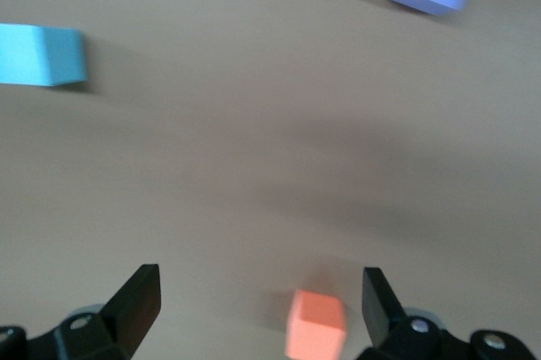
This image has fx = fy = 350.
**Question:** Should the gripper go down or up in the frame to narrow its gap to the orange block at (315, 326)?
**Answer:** Down

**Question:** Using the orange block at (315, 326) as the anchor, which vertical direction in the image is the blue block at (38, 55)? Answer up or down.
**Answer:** Up

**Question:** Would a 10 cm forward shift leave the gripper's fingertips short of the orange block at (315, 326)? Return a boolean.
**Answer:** True

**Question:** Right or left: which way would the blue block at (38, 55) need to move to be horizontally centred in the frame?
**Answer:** Right

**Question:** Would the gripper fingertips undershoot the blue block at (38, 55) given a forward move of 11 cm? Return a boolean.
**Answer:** True

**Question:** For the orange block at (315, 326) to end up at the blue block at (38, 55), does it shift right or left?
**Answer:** Left

